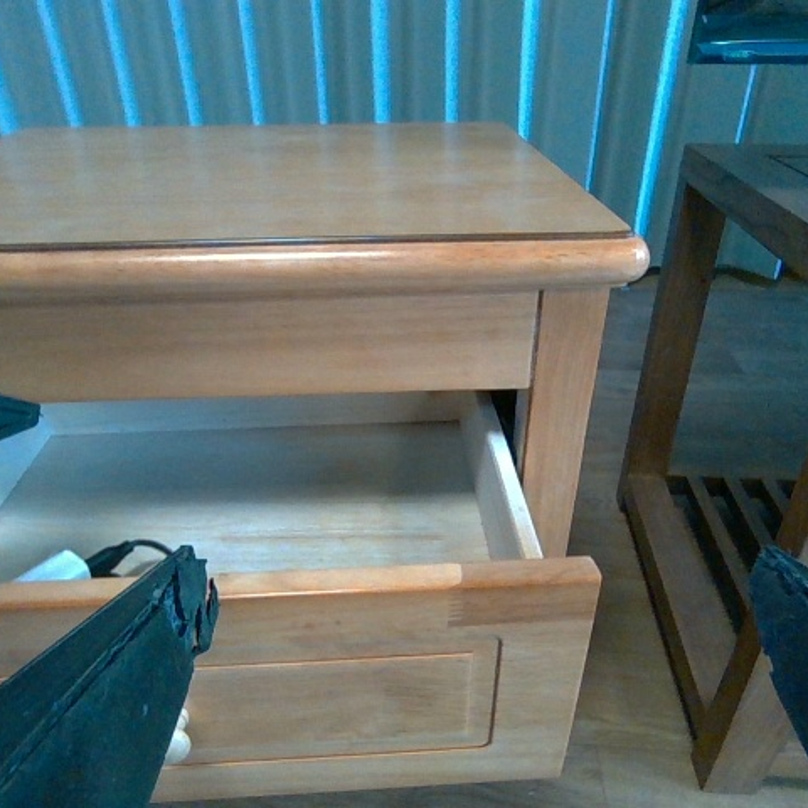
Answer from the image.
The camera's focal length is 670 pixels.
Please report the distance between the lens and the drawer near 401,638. approx. 28.3 cm
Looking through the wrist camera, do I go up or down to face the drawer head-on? down
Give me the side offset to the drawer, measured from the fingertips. left by 1.1 cm
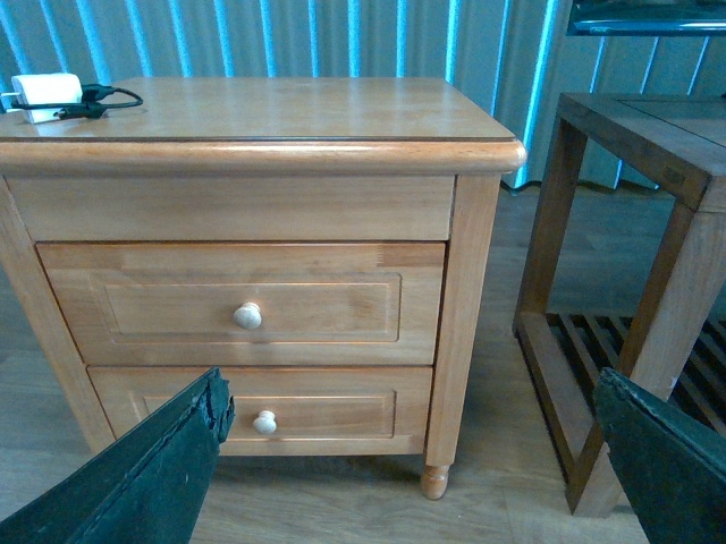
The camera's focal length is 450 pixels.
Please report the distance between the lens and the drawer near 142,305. approx. 43.2 cm
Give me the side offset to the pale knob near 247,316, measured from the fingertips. left by 11.7 cm
